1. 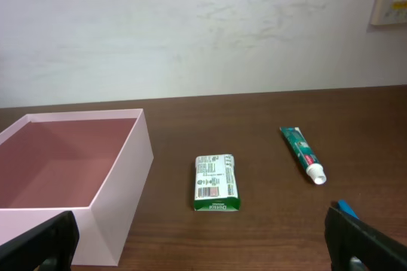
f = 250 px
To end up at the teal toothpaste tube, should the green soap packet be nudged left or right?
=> Right
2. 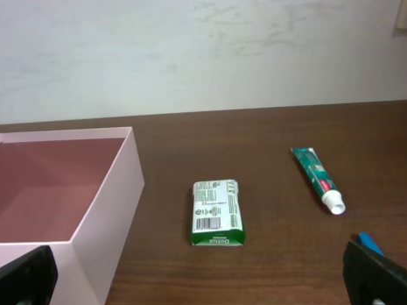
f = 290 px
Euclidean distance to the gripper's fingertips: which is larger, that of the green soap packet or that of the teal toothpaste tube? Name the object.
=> The teal toothpaste tube
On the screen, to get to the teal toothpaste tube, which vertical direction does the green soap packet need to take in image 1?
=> Up
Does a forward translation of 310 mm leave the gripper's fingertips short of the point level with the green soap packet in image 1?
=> No
